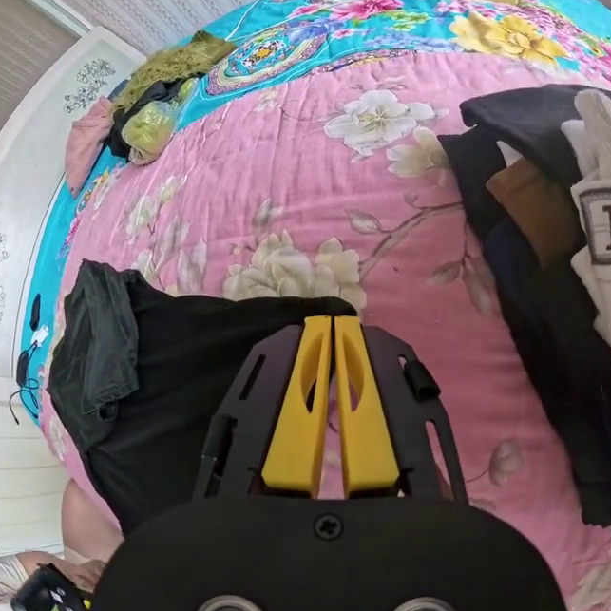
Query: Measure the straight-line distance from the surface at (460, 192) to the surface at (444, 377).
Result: 20.0 cm.
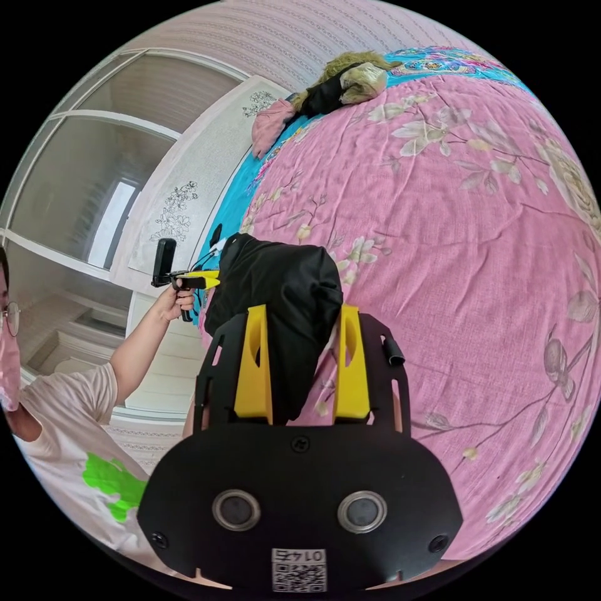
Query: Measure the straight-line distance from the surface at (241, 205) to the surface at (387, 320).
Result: 80.9 cm.
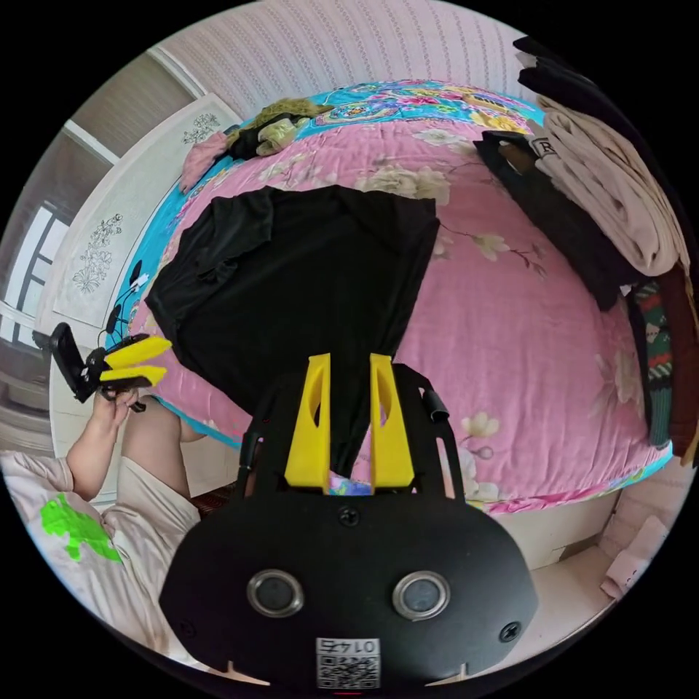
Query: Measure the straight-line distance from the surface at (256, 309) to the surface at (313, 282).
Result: 11.3 cm.
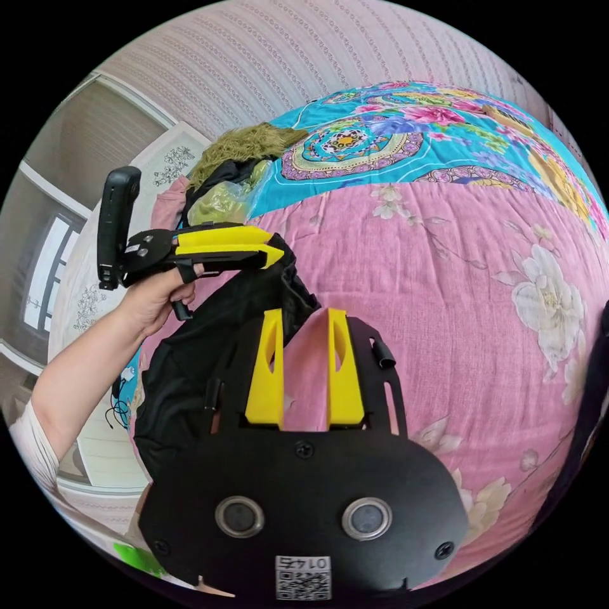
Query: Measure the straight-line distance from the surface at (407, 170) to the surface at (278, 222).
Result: 25.4 cm.
